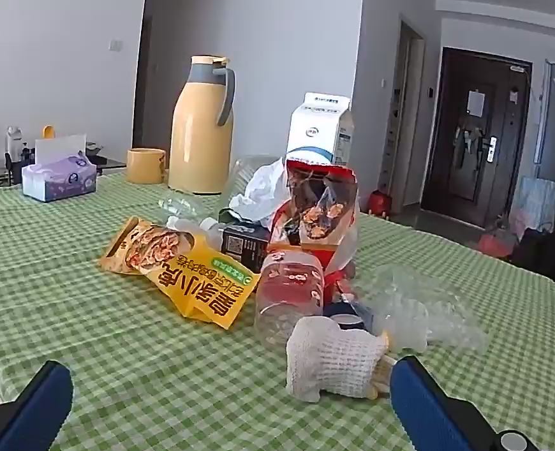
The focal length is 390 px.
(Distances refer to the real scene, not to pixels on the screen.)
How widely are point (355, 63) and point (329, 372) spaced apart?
120.95 inches

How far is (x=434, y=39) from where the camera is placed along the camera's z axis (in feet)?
14.242

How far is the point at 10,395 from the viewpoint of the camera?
21.8 centimetres

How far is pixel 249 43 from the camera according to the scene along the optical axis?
11.497 ft

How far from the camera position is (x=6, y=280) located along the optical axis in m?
0.368

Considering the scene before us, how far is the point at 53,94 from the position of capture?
243.2 cm

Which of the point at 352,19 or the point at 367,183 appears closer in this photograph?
the point at 352,19

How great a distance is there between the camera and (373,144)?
3.541 m

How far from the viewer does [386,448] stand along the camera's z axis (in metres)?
0.238

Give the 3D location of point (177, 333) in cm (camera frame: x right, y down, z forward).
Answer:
(-9.1, 9.9, 34.2)

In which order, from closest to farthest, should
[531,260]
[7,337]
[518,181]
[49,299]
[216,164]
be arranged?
[7,337], [49,299], [216,164], [531,260], [518,181]

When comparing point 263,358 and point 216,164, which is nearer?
point 263,358

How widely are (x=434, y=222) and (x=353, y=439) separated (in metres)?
4.601

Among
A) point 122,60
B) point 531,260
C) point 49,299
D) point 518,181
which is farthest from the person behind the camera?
point 518,181

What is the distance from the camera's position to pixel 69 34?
2.372 m

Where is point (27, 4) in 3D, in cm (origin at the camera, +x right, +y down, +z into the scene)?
(-167.8, -160.2, 202.3)

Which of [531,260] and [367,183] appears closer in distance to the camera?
[531,260]

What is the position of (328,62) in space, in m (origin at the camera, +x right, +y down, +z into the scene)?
(0.446, -1.352, 3.076)

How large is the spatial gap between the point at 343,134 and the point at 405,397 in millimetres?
486

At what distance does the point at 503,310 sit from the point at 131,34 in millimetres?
3217

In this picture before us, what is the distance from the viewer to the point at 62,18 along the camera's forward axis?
2276 mm

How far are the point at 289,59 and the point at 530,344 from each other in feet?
10.861

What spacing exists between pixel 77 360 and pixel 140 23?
10.699 ft
